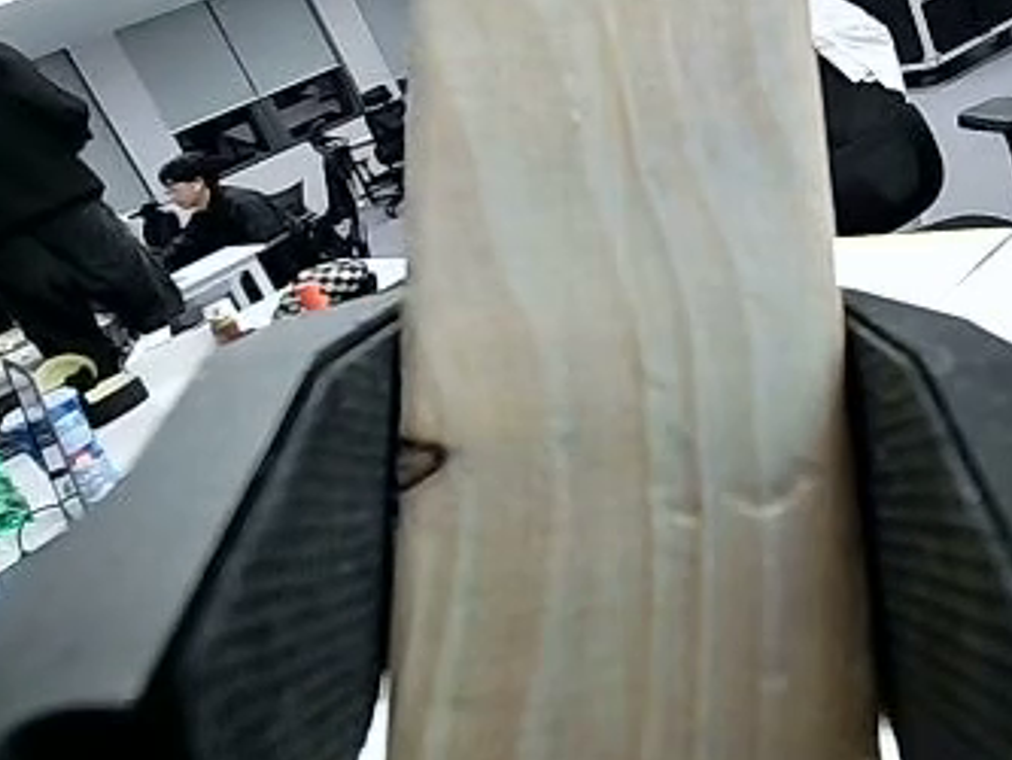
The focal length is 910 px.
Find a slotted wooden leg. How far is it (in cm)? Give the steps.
Position in the image: (624, 71)
Edge pixels: (411, 188), (828, 188)
Size in the image = 828 − 411 = 417 px
Real size ≈ 3.9 cm
Depth = focal length × real size ÷ size in the image = 910 × 3.9 ÷ 417 = 8.5 cm
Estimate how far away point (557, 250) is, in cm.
8.2
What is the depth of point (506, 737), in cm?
7.3
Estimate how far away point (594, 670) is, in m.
0.074
